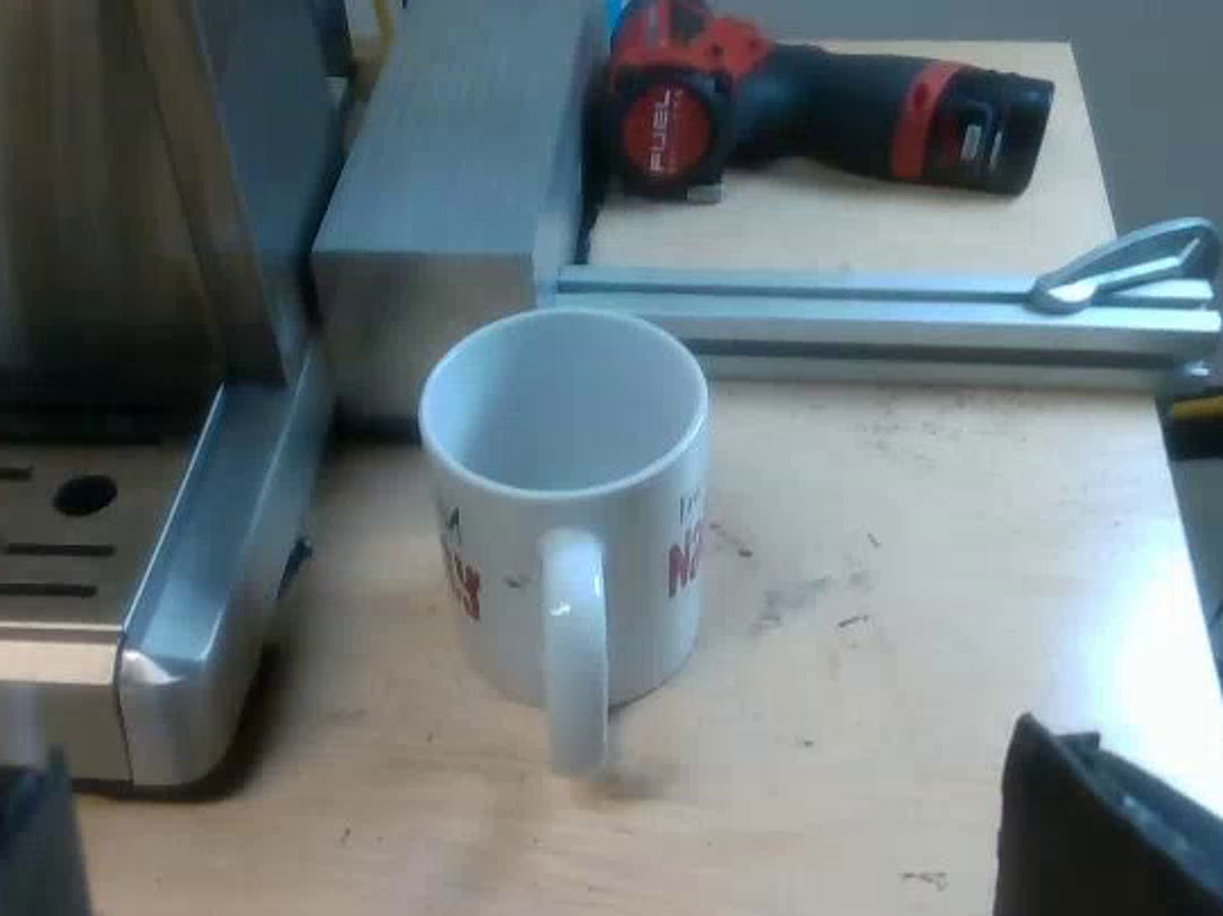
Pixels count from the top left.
How long is the mug from one end to the other?
5.4 inches
